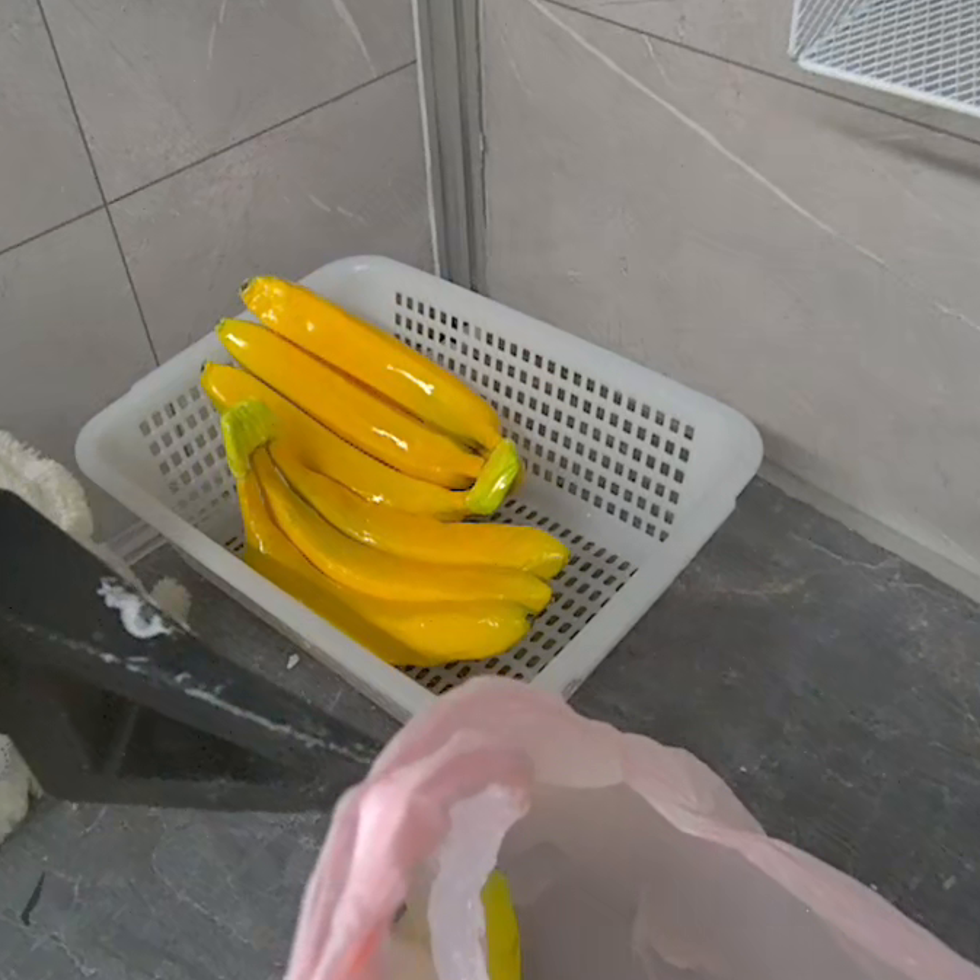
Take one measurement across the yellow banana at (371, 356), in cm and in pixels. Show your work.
Real span ≈ 17.8 cm
Edges: (247, 283), (501, 434)
Apparent span = √((501 - 247)² + (434 - 283)²) = 295 px
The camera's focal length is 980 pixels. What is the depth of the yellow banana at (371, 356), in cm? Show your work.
Distance = focal length × real span / apparent span = 980 × 17.8 / 295 = 59.1 cm
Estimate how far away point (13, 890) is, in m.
0.521
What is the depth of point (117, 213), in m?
0.625
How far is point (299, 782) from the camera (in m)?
0.163
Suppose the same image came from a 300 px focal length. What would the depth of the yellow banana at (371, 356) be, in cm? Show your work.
Distance = focal length × real span / apparent span = 300 × 17.8 / 295 = 18.1 cm
